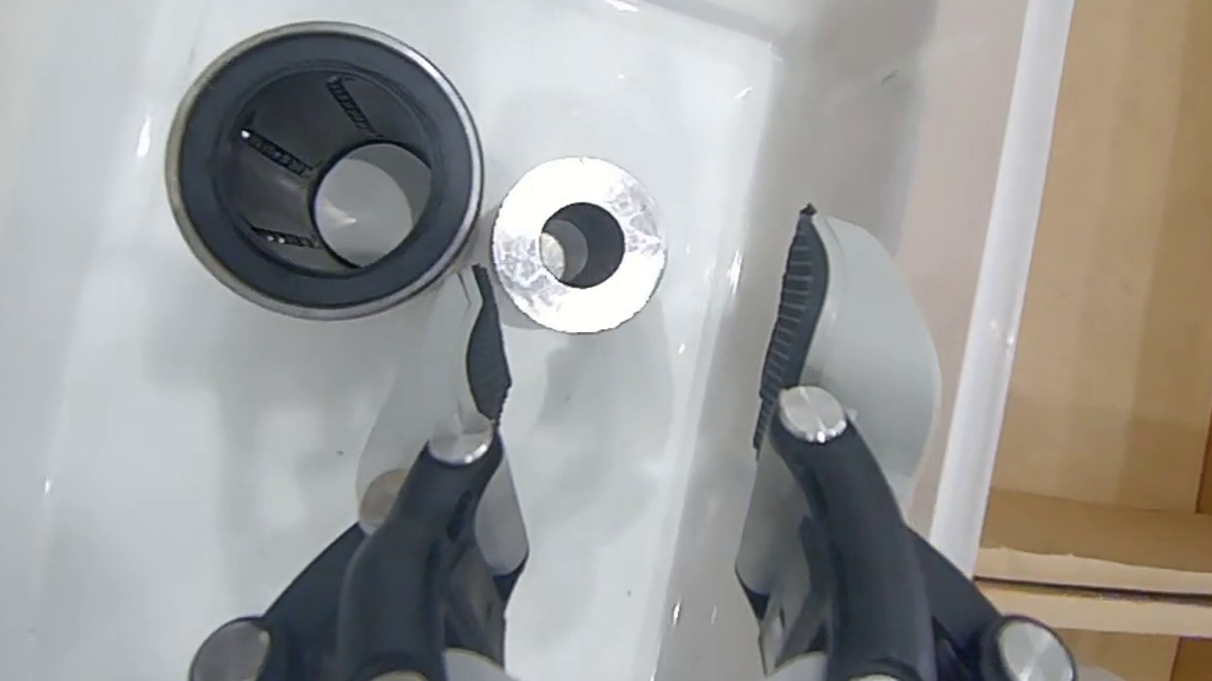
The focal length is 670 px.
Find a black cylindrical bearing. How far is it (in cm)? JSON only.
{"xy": [306, 105], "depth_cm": 12.8}
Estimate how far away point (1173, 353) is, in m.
0.254
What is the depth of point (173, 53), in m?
0.168
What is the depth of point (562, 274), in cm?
15.4
